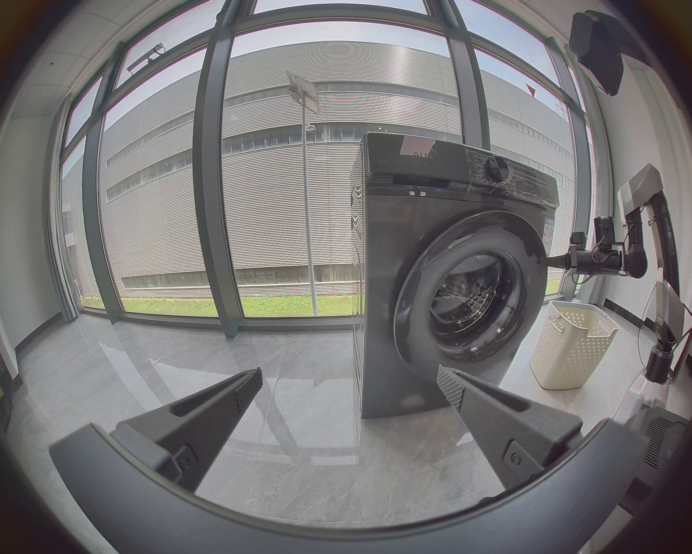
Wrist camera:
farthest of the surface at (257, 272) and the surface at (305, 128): surface at (257, 272)
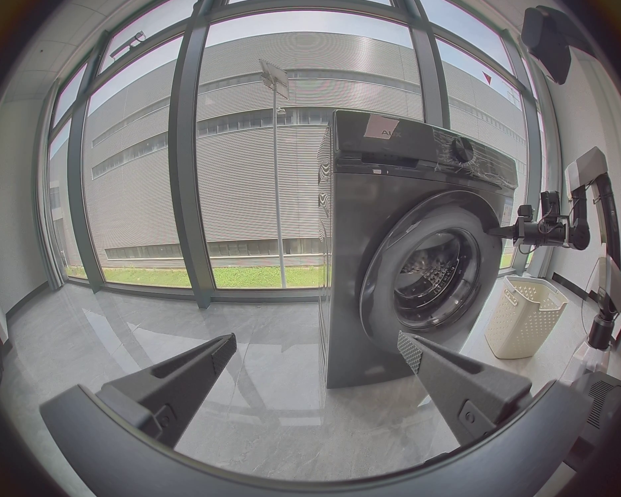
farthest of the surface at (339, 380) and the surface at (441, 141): surface at (339, 380)
